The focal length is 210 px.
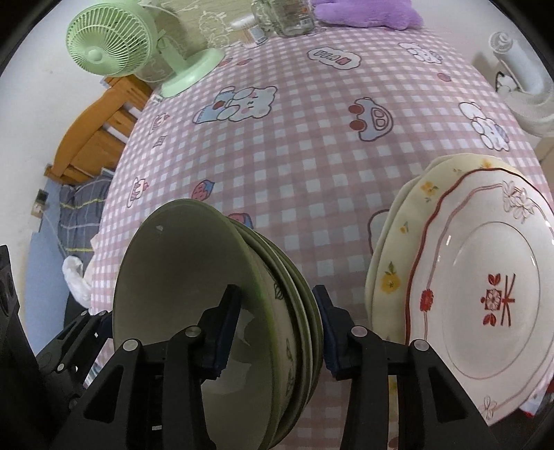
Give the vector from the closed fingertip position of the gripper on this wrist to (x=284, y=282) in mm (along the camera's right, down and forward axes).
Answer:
(2, -19, -48)

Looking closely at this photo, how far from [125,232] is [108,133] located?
66.5 cm

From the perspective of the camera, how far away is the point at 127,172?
31.1cm

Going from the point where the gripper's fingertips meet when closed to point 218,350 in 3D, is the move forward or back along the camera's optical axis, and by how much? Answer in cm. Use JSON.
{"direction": "back", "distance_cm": 6.0}

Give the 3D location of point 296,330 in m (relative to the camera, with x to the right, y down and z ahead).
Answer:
(0.008, 0.035, 0.075)

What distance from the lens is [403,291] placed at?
97 millimetres

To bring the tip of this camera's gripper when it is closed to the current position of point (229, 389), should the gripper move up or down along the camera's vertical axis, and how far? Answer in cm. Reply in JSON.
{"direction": "down", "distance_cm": 6.2}

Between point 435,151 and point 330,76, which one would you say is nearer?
point 435,151

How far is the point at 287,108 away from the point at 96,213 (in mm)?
913

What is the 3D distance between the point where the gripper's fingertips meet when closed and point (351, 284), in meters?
0.060

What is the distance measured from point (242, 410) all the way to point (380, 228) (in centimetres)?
16.0

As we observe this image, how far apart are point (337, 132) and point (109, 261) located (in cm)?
36.5

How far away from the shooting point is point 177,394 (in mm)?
45

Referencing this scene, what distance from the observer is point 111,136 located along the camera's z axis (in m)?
0.594

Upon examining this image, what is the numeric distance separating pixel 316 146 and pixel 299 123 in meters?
0.041

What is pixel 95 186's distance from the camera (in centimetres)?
71.1

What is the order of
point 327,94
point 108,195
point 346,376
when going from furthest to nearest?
point 108,195 > point 327,94 > point 346,376

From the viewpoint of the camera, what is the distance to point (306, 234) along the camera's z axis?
0.563ft

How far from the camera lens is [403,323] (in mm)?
92

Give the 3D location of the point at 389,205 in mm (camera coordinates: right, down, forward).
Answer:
(92, -26, 154)

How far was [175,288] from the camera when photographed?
0.413 ft

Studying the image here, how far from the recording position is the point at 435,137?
0.492 feet

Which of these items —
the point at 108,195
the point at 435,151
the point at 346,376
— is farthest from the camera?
the point at 108,195

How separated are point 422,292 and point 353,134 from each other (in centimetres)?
15.9

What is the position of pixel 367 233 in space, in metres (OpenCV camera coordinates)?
(0.071, -0.003, 0.155)

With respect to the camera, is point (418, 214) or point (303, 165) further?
point (303, 165)

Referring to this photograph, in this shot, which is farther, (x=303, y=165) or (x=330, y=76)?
(x=330, y=76)
